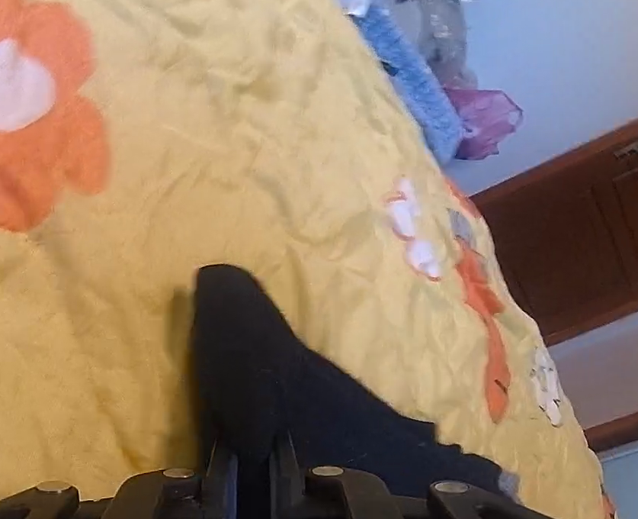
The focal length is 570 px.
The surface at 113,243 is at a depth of 170 mm.
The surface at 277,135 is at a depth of 276 mm.
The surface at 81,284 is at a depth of 153 mm.
